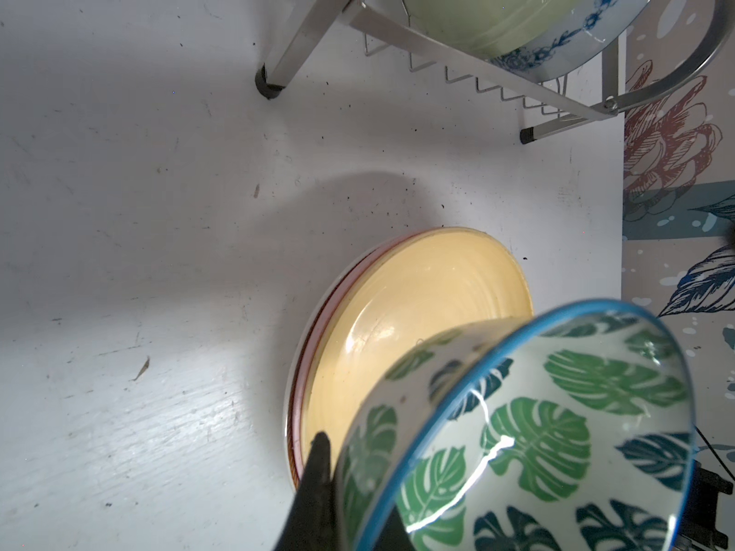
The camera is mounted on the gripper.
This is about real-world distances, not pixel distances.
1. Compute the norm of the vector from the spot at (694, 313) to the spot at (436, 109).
They're about 64.3 centimetres apart.
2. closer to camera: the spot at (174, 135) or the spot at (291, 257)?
The spot at (174, 135), by the look of it.
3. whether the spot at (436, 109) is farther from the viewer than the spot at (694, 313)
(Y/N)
N
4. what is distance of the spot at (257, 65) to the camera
The camera is 17.8 centimetres from the spot at (257, 65).
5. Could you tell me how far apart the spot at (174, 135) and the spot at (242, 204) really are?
~4.7 centimetres
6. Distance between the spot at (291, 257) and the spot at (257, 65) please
About 11.0 centimetres, straight-line.
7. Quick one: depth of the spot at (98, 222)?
Maybe 13.6 centimetres.
